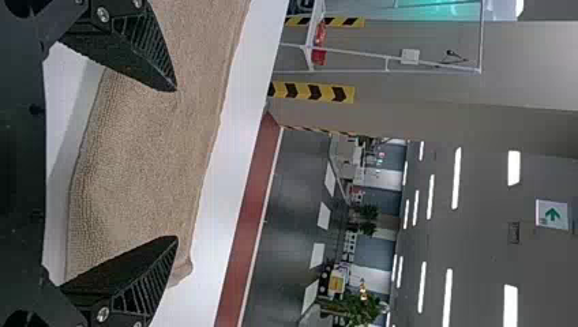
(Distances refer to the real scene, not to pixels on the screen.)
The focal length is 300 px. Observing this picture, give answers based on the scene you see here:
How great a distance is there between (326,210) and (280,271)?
3.830 meters

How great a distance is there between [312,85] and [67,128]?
2.164 meters

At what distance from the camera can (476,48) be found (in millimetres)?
2039

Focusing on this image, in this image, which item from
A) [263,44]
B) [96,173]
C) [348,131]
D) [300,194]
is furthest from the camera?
[300,194]

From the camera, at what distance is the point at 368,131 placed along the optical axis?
8.981 feet

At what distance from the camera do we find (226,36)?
0.364 m

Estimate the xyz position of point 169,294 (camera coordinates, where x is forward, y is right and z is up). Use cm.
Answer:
(34.0, -14.3, -15.4)

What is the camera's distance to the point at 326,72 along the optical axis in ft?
7.382

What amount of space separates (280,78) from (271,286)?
8.747 feet

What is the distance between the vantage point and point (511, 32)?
2.017 m

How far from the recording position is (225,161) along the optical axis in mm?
433

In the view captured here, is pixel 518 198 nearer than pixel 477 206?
Yes

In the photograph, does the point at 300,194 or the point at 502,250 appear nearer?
the point at 502,250

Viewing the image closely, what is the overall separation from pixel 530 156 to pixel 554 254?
114.9 cm

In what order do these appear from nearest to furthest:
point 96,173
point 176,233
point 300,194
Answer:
point 96,173 → point 176,233 → point 300,194

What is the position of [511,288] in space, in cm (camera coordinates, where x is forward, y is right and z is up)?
(326.4, 243.1, -140.3)

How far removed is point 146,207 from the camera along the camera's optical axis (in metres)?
0.277

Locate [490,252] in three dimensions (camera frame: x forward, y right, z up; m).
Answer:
(3.976, 2.664, -1.227)

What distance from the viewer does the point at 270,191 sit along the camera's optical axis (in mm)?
3202

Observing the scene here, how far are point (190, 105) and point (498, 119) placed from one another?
2.377 metres

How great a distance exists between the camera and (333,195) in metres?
8.691

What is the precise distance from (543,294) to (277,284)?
286.8 cm

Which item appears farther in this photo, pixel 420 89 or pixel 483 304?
pixel 483 304
